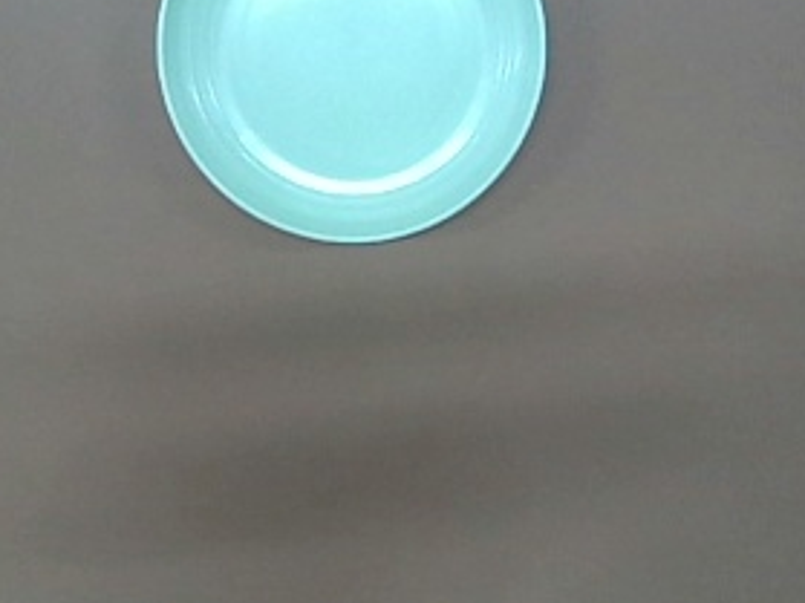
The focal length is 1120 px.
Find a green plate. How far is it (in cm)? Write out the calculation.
Pixel: (353, 44)
Edge pixels: (157, 47), (546, 47)
Apparent size = 546 - 157 = 389 px
Physical size ~ 19.8 cm
Depth = focal length * physical size / apparent size = 1120 * 19.8 / 389 = 57.0 cm
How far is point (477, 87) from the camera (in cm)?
58.4
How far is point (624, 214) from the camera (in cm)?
60.8
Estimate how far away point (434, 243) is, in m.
0.612
